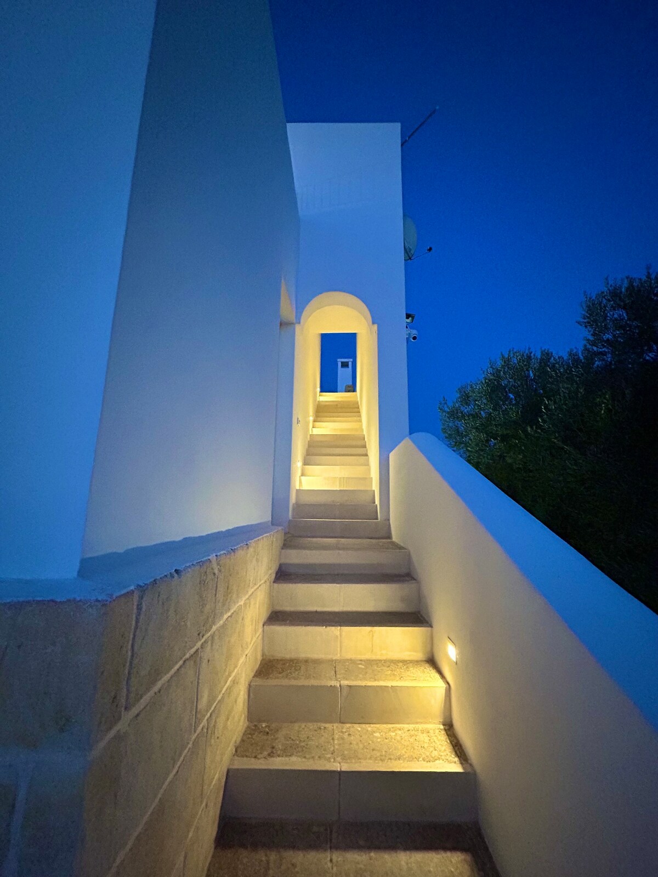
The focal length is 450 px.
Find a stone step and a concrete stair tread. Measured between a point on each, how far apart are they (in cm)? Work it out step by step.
Stone step: pixel (350, 774), depth ≈ 164.3 cm
Concrete stair tread: pixel (349, 746), depth ≈ 178.0 cm
Gap in the image plane ≈ 0.5 cm
Depth gap = 178.0 − 164.3 = 13.7 cm
Total distance = √(gap in the image plane² + depth gap²) = √(0.5² + 13.7²) = 13.7 cm
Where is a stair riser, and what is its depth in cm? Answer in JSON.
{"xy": [350, 795], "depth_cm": 163.9}
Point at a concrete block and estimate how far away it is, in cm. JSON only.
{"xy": [171, 622], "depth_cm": 118.5}
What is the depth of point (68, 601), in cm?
90.3
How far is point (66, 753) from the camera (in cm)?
87.9
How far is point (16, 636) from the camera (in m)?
0.90
